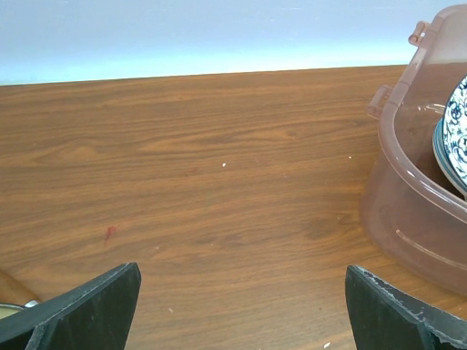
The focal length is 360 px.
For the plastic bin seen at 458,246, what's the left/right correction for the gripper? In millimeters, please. 210 mm to the right
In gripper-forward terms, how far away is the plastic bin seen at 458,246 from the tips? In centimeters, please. 13.3 cm
